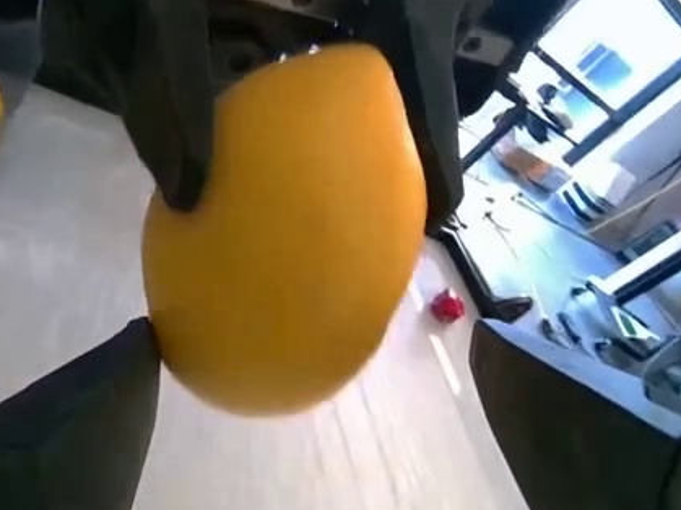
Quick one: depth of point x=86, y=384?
7.0 centimetres
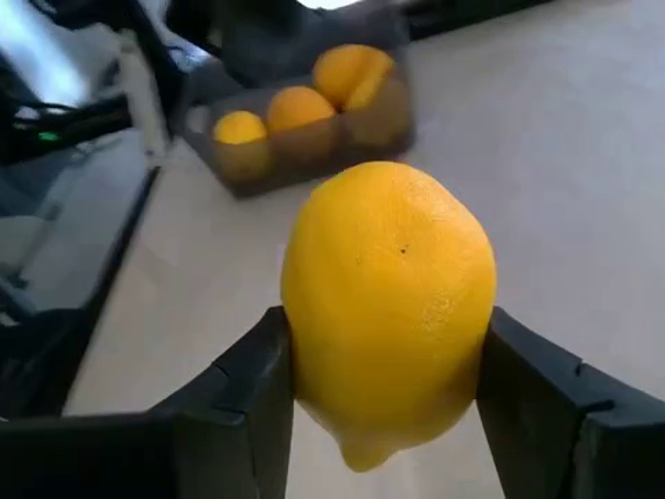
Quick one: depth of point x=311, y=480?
23.1 centimetres
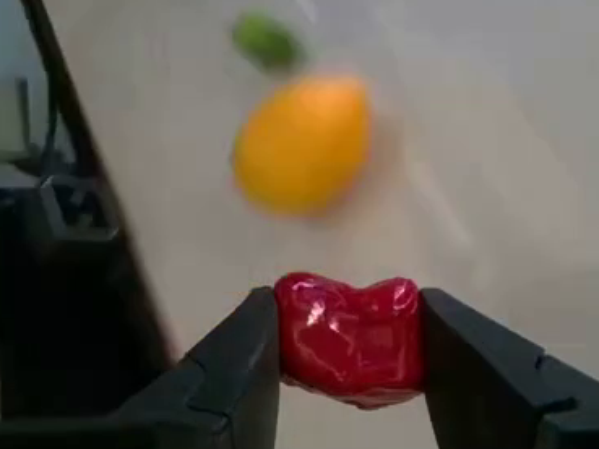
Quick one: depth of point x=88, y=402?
33.7 centimetres
